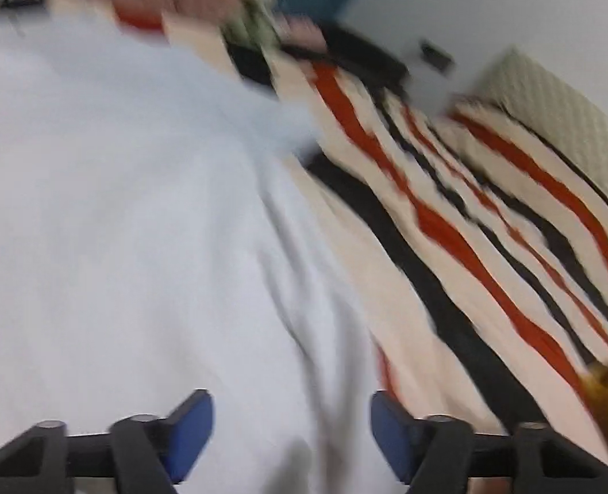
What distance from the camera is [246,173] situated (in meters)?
0.373

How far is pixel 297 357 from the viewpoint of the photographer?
0.235m

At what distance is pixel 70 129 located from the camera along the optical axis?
0.272 meters

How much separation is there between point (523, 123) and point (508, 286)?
36.73 inches

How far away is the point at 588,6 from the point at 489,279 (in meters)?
1.397

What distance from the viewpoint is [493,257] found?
2.083ft

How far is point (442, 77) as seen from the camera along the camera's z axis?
5.314 feet

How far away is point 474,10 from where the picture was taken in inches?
58.65

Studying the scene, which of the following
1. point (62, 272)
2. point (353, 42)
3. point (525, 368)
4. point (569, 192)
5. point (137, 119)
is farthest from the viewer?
point (353, 42)

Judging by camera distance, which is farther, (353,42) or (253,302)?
(353,42)

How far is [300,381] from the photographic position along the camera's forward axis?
0.223 metres

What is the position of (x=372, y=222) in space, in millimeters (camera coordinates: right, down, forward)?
(73, -27, 459)

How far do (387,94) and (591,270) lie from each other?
732 mm

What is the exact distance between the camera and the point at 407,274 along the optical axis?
409mm

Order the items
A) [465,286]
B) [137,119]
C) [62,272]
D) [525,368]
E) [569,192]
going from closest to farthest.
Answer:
[62,272]
[137,119]
[525,368]
[465,286]
[569,192]

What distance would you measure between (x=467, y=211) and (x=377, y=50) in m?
1.292

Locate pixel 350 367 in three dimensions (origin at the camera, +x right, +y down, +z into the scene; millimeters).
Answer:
(28, 71, 244)

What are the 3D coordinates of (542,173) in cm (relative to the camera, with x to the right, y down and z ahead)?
(71.0, -23.7, 112.4)

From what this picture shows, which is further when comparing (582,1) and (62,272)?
(582,1)

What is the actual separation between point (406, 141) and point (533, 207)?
1.582ft

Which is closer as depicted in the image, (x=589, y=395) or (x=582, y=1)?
(x=589, y=395)

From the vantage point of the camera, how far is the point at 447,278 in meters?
0.468

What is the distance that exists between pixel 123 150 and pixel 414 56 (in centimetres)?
173.5
